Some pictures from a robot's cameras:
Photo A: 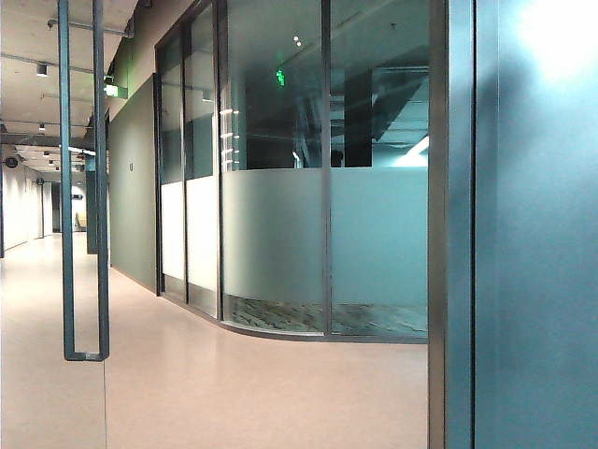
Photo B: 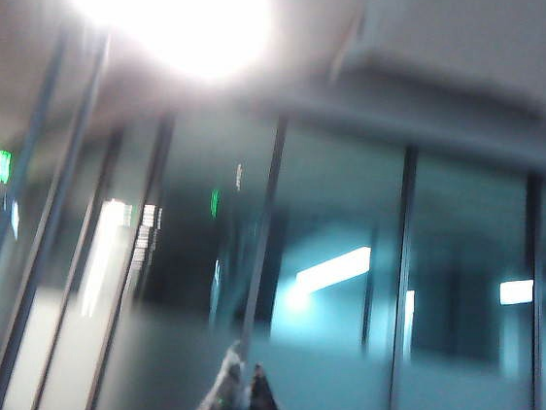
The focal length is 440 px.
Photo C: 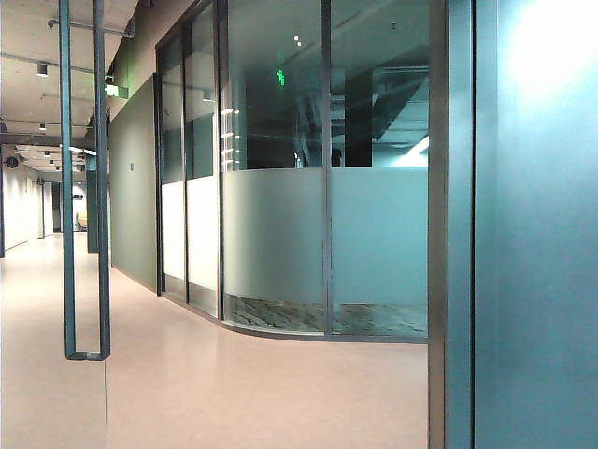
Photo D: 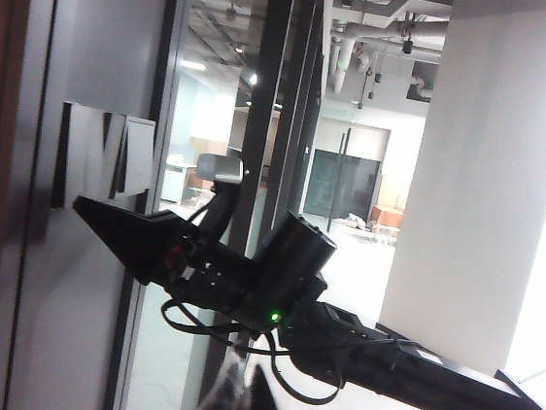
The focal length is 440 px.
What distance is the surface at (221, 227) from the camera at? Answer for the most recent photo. 0.39 metres
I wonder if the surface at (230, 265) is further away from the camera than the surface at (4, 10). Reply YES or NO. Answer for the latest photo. YES
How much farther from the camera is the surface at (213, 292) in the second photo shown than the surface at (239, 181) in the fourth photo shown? 2.10 metres
